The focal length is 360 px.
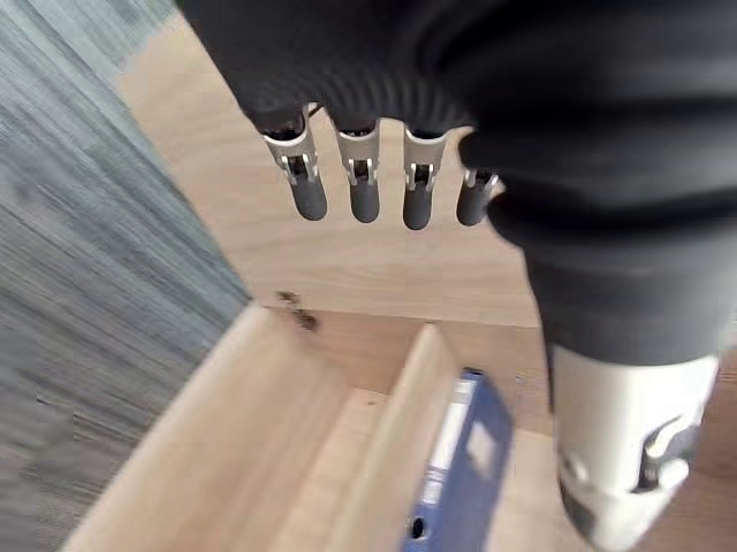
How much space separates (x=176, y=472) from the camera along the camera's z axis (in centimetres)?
49.3

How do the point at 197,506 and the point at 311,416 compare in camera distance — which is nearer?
the point at 197,506

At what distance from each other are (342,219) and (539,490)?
46.2cm

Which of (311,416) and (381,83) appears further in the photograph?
(311,416)

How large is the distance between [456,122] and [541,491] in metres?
0.57

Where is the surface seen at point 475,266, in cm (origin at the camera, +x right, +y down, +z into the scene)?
(9.9, -3.2, 36.3)

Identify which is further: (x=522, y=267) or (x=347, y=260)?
(x=347, y=260)

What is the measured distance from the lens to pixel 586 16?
42mm

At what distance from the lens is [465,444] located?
1.492 feet

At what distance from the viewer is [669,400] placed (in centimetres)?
6.5

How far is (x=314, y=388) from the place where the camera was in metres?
0.69

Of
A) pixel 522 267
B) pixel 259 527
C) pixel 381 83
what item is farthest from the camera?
pixel 259 527

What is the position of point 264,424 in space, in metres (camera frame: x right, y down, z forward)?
(-0.184, 0.210, 0.595)

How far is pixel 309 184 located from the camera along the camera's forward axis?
0.17m

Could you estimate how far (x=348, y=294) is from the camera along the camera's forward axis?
50.0cm

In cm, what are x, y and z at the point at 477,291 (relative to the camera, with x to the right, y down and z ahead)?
(10.9, -0.6, 38.9)

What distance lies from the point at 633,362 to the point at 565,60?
0.164ft

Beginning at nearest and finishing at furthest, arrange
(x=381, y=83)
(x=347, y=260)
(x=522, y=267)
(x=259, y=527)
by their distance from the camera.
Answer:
(x=381, y=83) → (x=522, y=267) → (x=347, y=260) → (x=259, y=527)

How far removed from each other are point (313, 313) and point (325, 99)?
494 millimetres

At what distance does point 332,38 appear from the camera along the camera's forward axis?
2.61 inches

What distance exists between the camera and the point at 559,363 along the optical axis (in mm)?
77

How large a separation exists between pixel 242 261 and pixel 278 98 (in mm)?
526

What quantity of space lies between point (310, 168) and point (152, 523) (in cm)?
53.0
